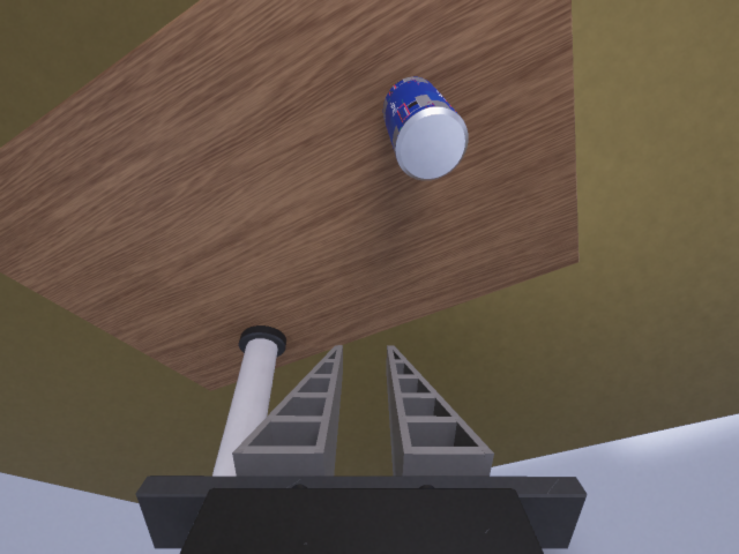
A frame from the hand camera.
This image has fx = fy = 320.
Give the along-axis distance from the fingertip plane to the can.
6.6 inches
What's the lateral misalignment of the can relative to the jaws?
Right 2.0 inches
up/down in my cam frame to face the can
Up
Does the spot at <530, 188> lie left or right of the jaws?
Right
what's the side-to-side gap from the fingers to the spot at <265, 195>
Left 5.4 inches
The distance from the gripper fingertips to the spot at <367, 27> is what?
13.2 inches
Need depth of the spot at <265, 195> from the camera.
17.4 inches
